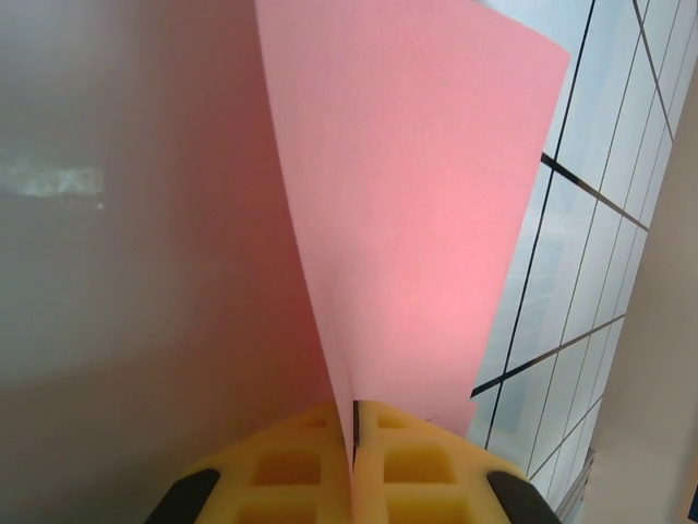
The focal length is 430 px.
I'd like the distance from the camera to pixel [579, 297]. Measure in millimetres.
approximately 294 mm

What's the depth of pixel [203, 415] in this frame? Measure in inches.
approximately 3.1 in

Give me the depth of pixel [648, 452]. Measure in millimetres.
approximately 557 mm

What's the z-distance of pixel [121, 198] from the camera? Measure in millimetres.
approximately 59 mm

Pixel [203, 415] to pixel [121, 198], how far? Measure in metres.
approximately 0.041 m

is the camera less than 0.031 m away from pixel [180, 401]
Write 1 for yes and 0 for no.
0

